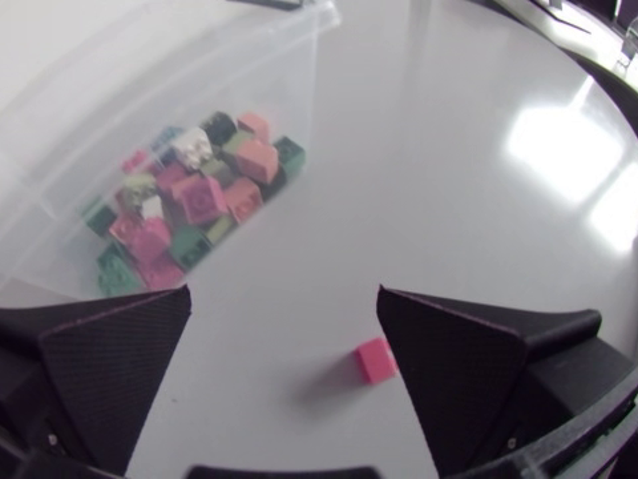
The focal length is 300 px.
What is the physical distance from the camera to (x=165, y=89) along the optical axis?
11.1 cm

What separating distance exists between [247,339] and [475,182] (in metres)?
0.281

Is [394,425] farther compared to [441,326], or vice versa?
[394,425]

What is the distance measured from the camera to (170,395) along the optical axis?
0.686 feet

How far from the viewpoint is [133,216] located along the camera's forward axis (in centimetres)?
15.6

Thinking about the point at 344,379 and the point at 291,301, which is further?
the point at 291,301

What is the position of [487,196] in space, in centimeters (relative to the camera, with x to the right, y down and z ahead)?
(18.6, -4.3, 29.3)

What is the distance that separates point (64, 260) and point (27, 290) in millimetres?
254

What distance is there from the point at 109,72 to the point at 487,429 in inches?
13.16

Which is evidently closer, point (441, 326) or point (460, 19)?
point (441, 326)

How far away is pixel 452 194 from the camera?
29.4cm

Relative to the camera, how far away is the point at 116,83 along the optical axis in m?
0.404

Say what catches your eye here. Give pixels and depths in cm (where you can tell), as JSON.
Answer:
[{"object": "white desk", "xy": [455, 161], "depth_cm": 31.4}, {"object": "container", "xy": [69, 147]}, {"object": "small red brick", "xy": [374, 359], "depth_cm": 19.8}]

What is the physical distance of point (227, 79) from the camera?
12.9 centimetres

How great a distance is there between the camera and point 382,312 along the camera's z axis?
0.102 metres

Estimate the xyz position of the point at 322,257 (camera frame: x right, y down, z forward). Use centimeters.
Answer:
(0.3, 1.6, 26.7)

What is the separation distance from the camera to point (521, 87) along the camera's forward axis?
0.392 metres

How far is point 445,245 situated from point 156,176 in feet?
0.811
